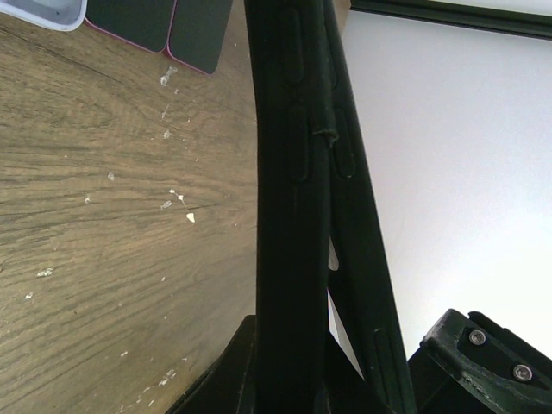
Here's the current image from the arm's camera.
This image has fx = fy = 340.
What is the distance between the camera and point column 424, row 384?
Estimated at 17.3 centimeters.
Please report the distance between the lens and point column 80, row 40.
Maybe 18.8 centimeters.
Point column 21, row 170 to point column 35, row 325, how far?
10.7 centimeters or so.
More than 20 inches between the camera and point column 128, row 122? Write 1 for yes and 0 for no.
0
